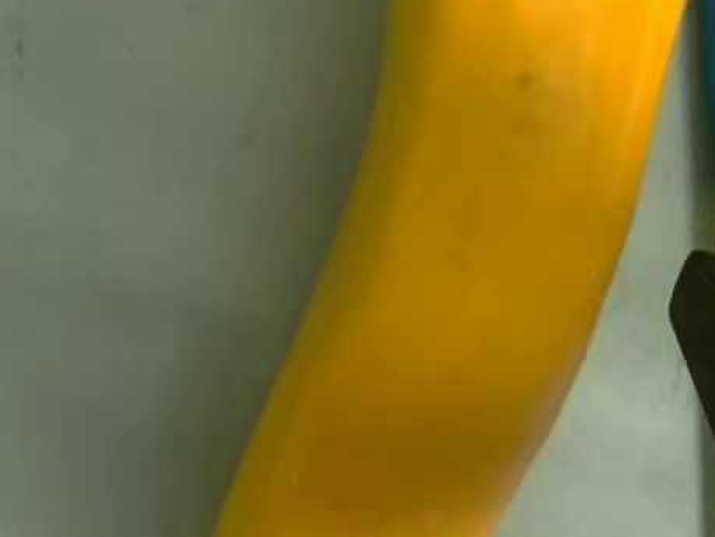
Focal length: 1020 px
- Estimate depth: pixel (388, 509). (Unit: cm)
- Roughly 12.7 cm.
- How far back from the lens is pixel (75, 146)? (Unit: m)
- Close to 0.143 m.
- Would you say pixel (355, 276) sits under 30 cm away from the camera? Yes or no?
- yes
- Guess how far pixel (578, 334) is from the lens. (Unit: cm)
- Approximately 12.6 cm.
